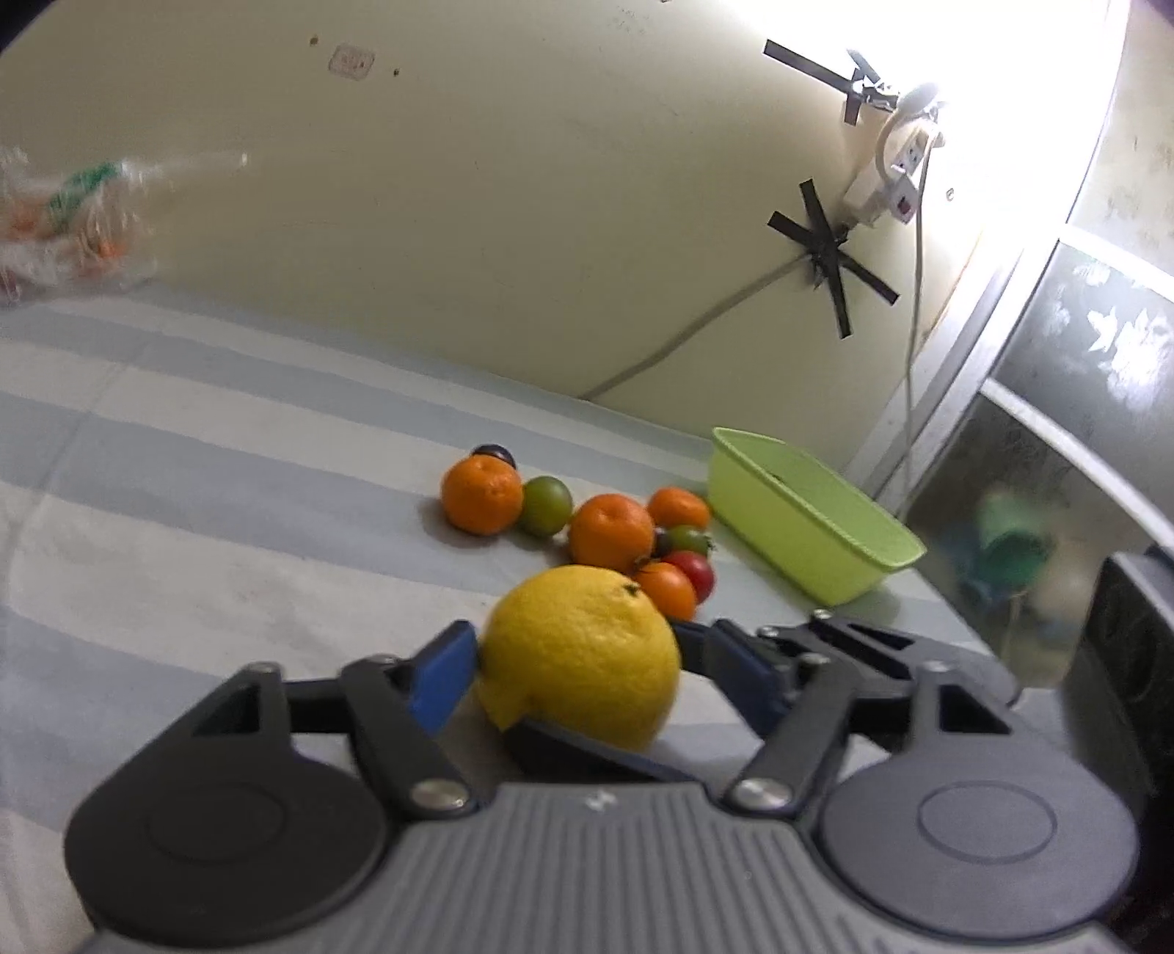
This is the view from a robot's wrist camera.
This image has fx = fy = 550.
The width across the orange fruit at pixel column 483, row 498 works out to 0.04 m.
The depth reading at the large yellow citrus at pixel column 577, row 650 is 0.13 m.
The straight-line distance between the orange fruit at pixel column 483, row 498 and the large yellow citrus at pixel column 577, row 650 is 0.12 m.
